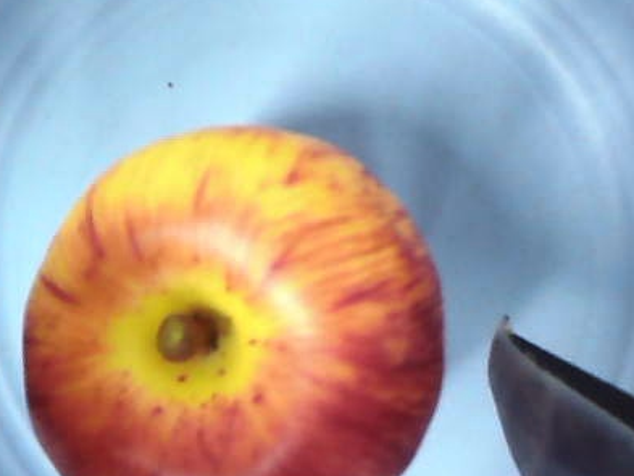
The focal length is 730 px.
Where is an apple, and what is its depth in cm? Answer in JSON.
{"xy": [233, 318], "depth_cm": 10.8}
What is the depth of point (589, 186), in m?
0.15
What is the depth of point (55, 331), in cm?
11.6
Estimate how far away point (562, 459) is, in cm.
11.0
